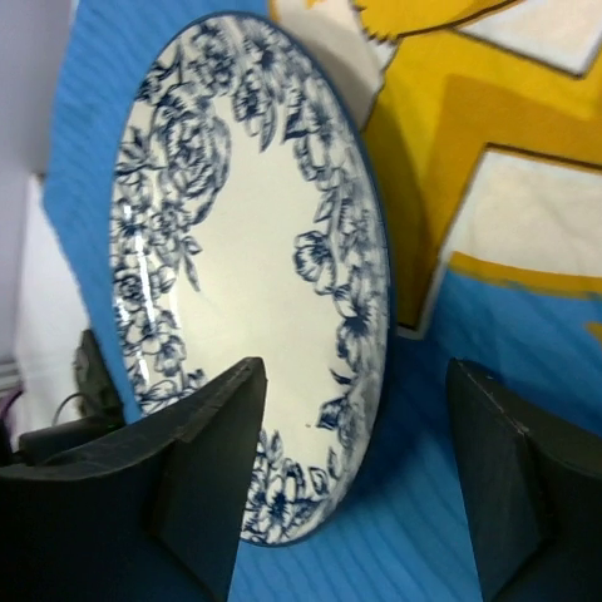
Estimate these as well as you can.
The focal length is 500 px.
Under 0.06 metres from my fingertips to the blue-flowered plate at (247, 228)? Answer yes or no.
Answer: no
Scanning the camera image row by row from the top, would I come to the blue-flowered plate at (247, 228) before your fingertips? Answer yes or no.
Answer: yes
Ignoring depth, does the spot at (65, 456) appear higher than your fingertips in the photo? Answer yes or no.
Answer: no
